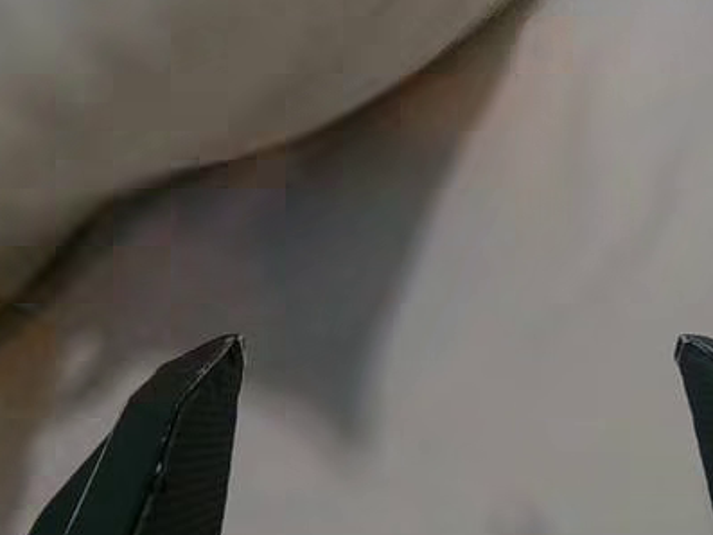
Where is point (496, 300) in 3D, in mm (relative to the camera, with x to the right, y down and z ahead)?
(55, 13, 285)

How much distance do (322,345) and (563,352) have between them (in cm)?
10.6

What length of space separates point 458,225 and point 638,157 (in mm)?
79

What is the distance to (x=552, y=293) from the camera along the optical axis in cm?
27.2

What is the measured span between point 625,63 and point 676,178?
0.243 feet

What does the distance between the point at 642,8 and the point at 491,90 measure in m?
0.079

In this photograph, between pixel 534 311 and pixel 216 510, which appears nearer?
pixel 216 510

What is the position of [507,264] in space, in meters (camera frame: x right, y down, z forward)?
(0.061, -0.001, 0.292)

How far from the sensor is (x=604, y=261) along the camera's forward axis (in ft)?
0.880

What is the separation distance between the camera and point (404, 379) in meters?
0.285

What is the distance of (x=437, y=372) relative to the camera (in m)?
0.279

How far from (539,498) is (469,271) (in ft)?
0.331

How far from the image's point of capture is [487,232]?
12.09 inches

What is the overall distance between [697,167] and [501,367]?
0.106 meters

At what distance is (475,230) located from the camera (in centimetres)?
31.1

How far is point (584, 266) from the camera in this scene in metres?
0.271

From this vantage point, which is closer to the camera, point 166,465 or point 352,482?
point 166,465

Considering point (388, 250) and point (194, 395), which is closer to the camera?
point (194, 395)

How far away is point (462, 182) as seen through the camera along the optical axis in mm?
330

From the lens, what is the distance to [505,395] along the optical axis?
25.7cm

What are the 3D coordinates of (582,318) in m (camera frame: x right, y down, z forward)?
(0.081, 0.018, 0.259)
